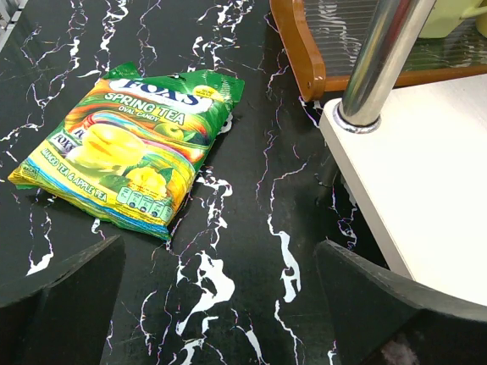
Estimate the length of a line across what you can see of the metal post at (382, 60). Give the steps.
Real size ≈ 2.3 cm
Opposite edges: (361, 50), (401, 69)
Apparent size = √((401 - 361)² + (69 - 50)²) = 44 px
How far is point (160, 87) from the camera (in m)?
0.295
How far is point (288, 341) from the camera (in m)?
0.205
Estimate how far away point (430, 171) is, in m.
0.190
